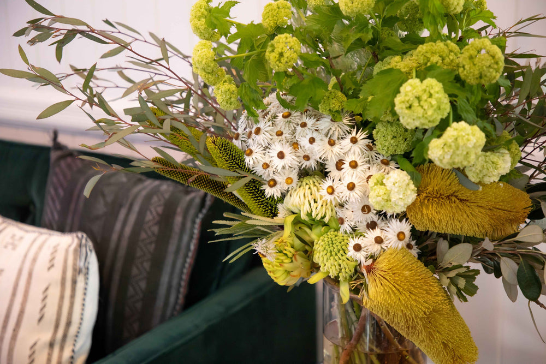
what length is the green banksia cone at pixel column 200, row 183

16.4 cm.

To grasp the green snowball flower at pixel column 457, row 146, what opening width is needed?

6.2 cm.

Any idea how wide the green leaf at pixel column 529, row 281 is?

2.9 cm.

How big is the golden banksia brush at pixel column 466, row 206 along its longest side?

14.0 cm.

Please compare the golden banksia brush at pixel column 466, row 206 and the green banksia cone at pixel column 200, row 183 and say which is nearer to the camera.

The golden banksia brush.

Camera distance of the green snowball flower at pixel column 457, row 146?

67.6 cm.

Which is more close to camera, the patterned throw pillow at pixel column 128, row 243 or the green leaf at pixel column 529, row 281?

The green leaf.

